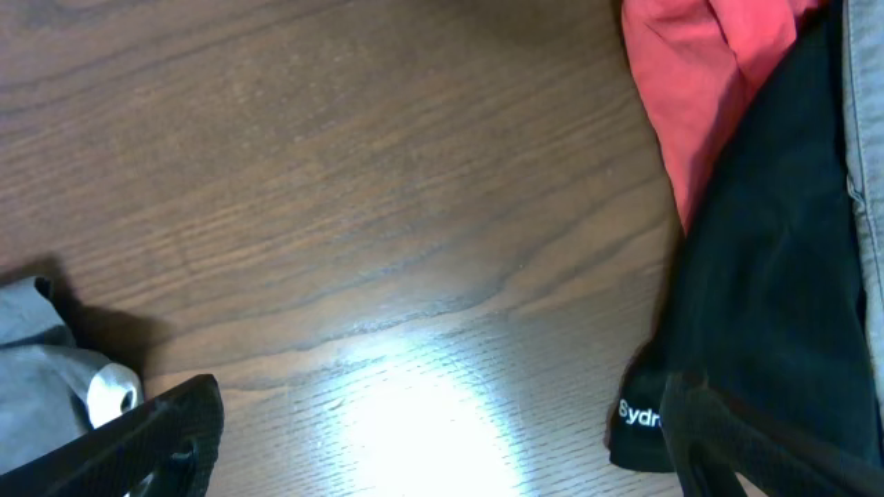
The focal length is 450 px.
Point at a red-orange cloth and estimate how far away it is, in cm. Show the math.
Pixel: (707, 46)
Endpoints: (625, 37), (745, 109)
Size in the image = sqrt((745 - 625)**2 + (109 - 37)**2) = 140 px
Physical size ~ 7.3 cm
Distance = focal length * physical size / size in the image = 450 * 7.3 / 140 = 23.5 cm
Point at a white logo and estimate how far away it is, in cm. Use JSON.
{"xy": [645, 416], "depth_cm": 25.2}
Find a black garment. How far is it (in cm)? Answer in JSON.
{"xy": [760, 330], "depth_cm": 24.0}
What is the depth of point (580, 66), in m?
0.236
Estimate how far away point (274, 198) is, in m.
0.250
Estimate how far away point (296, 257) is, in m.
0.254
